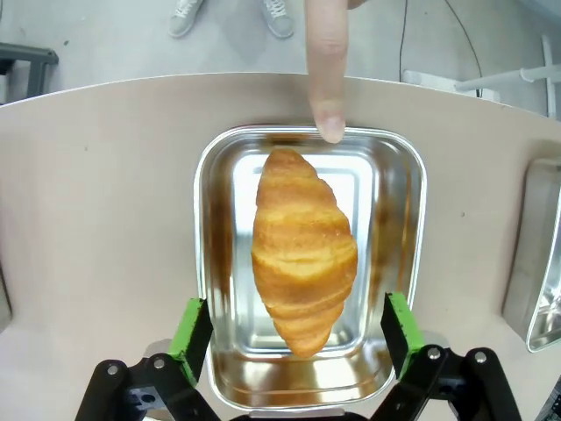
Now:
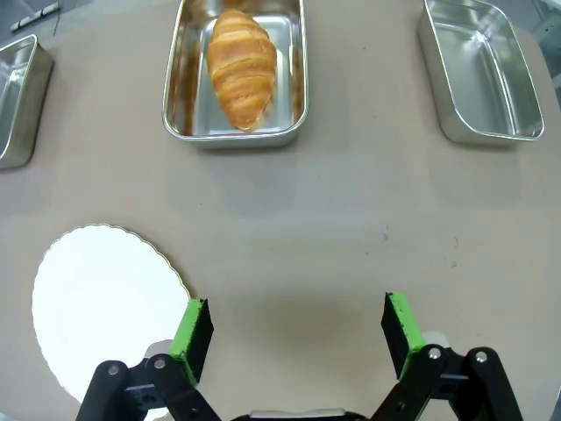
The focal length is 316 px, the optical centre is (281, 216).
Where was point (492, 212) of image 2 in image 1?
[510, 366]
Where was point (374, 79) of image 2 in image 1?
[460, 262]
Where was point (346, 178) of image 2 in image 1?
hidden
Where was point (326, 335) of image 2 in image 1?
out of view
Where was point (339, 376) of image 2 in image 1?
out of view
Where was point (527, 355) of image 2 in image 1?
out of view
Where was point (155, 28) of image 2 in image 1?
[137, 143]
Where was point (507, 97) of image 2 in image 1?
out of view
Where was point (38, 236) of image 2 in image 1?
[59, 394]
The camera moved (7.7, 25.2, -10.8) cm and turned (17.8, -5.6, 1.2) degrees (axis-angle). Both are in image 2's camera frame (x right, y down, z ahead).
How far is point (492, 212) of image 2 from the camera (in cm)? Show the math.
In image 1: (510, 366)
Lens distortion: too large to triangulate
Depth by eye ~ 29.0 cm
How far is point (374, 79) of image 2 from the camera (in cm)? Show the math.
In image 1: (460, 262)
Lens distortion: too large to triangulate
Depth by eye ~ 30.7 cm
